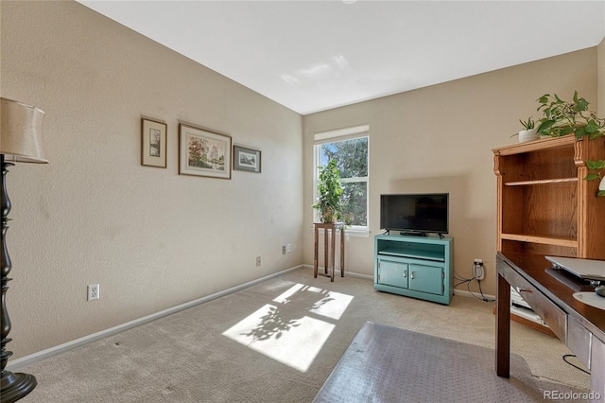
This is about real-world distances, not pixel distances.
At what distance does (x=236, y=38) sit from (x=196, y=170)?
135 centimetres

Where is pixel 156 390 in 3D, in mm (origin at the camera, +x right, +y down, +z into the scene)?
(-854, 1103, 1485)

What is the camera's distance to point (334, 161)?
3.71m

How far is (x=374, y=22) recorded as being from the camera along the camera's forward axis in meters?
2.11

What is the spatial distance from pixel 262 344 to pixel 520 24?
11.0 feet

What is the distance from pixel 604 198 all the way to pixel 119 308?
387 centimetres

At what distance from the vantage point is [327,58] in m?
2.63

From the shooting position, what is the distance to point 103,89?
205 cm

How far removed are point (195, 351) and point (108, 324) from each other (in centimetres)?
83

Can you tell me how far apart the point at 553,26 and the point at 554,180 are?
1.31 m

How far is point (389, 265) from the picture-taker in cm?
306

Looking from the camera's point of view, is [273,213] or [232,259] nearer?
[232,259]

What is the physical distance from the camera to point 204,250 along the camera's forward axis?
2.81 metres

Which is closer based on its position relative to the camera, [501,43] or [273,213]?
[501,43]

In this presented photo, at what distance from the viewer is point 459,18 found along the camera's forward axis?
206 cm

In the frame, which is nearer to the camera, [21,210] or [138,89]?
[21,210]

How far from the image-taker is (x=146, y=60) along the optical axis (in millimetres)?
2312

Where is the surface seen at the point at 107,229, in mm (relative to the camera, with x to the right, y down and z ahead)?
(-1595, 228, 2076)

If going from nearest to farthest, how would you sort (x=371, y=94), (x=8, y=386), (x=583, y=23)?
(x=8, y=386) → (x=583, y=23) → (x=371, y=94)

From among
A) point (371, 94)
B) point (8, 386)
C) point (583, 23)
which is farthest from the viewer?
point (371, 94)

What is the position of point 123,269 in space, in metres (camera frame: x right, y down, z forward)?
(-1.53, 0.58, 2.17)

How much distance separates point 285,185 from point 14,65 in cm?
291

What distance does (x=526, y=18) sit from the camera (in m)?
2.05
